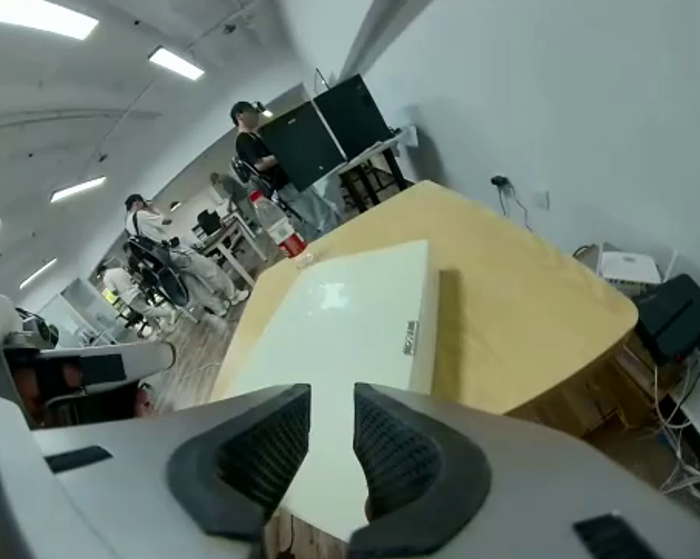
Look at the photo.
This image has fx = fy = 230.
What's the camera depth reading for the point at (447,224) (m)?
0.41 m.
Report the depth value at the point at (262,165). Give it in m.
1.48 m.
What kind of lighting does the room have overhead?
Bright white ceiling panels
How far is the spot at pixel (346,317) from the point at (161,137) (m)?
5.34 m.
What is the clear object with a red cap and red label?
A plastic drink bottle
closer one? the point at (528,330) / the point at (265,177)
The point at (528,330).
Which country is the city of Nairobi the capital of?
Nairobi is the capital of Kenya.
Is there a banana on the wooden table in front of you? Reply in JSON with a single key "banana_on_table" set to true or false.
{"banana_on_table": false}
